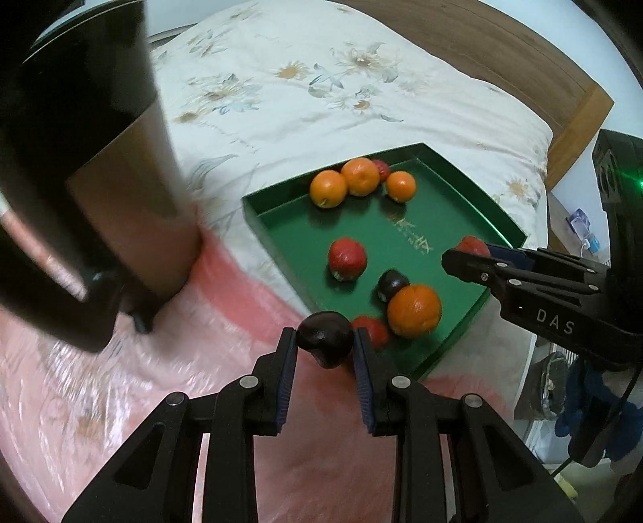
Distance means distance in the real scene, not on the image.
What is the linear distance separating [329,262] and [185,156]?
0.246 m

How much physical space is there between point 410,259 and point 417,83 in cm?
52.3

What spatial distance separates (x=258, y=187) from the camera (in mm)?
263

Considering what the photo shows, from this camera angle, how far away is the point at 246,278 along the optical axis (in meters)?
0.205

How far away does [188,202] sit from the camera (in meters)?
0.196

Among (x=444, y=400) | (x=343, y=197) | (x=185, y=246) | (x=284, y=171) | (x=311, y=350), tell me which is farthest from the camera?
(x=284, y=171)

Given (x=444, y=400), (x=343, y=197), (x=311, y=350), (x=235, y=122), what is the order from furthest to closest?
(x=235, y=122) → (x=343, y=197) → (x=311, y=350) → (x=444, y=400)

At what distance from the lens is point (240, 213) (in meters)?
0.244

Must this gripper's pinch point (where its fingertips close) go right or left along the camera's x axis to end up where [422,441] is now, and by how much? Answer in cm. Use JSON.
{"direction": "right", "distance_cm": 2.7}

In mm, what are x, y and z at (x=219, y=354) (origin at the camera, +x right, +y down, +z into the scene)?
(-80, 64, 172)

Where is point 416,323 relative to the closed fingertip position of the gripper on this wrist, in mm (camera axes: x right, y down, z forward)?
(70, 4, 40)

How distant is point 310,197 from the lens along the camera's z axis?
27.1 centimetres

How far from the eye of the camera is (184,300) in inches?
7.57

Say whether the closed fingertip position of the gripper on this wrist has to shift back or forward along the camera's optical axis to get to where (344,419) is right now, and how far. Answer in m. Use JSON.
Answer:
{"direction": "forward", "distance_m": 0.020}

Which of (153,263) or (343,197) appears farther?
(343,197)

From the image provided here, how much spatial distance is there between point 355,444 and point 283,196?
238 millimetres

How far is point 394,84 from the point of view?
454 mm

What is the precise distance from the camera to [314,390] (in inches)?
6.37

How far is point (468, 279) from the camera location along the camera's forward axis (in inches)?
5.67

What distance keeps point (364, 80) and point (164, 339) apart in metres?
0.622

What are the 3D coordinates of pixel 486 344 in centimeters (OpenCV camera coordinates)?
(16.3, 7.3, 19.9)

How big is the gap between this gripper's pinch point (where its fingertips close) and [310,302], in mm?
55

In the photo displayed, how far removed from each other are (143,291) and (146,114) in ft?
0.435

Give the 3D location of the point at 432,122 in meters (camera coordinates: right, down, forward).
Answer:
(0.231, -0.312, 0.414)

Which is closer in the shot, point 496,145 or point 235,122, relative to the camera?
point 235,122

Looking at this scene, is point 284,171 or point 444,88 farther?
point 444,88

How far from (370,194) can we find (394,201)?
0.030 m
